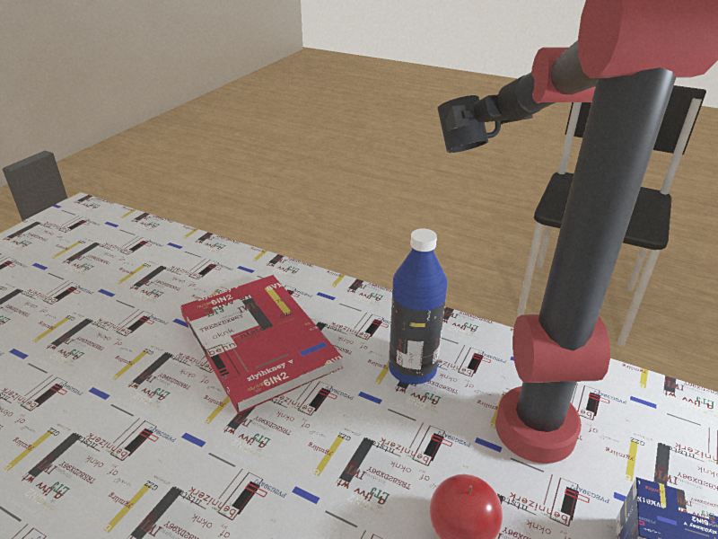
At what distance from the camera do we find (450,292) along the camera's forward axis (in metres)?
2.396

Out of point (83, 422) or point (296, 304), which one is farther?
point (296, 304)

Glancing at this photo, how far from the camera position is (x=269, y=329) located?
823 mm

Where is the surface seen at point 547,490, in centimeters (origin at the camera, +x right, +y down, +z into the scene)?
(21.2, 24.7, 63.6)

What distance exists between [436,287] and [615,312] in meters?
1.876

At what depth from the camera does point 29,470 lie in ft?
2.142

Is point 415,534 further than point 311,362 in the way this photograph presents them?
No

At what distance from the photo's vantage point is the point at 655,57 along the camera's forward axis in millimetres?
410

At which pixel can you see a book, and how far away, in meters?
(259, 341), 0.801 meters

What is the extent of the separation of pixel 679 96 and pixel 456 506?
1929mm

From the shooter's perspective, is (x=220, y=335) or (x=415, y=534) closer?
(x=415, y=534)

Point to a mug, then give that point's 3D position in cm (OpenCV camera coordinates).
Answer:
(466, 131), at (18.0, -23.1, 95.5)

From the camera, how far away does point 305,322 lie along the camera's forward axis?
2.739ft

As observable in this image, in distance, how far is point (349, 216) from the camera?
2.905 m

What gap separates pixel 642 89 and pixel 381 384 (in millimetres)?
479

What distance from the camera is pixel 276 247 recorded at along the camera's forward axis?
2.669 meters

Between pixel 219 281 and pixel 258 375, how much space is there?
25.6 cm

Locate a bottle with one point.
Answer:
(417,312)

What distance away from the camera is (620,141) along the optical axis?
454 millimetres

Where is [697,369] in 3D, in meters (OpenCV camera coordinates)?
(1.214, 0.359, 2.037)
